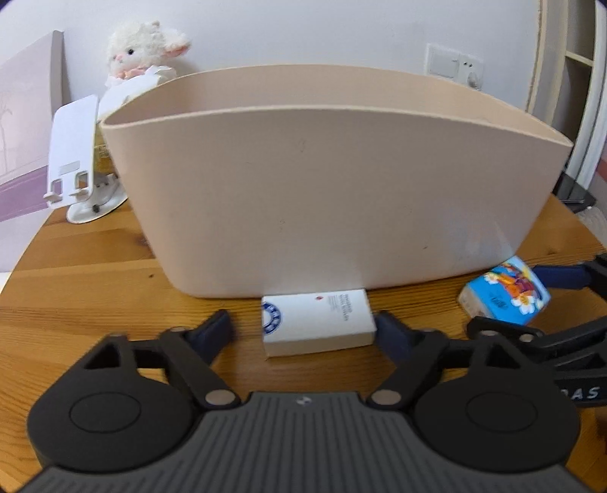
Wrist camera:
Give the depth of the blue emblem @ [275, 318] relative to the camera. Use centimeters.
Approximately 14.9 cm.
Roughly how far is the plush lamb @ [144, 49] from the white phone stand @ [76, 159] in the actual scene? Use centimeters.
About 25.3 cm apart.
In this picture, how far from the camera is the wooden table @ [95, 288]? Use centimeters.
Roughly 17.6 cm.
Looking at this photo, what's the depth of the white phone stand @ [76, 159]? Use centimeters.
Estimated at 20.7 cm.
Depth reading at pixel [172, 267]? Use centimeters.
Approximately 14.6 cm.
What is the depth value of the tall beige plastic bin @ [334, 190]? Use centimeters.
Around 11.2 cm.
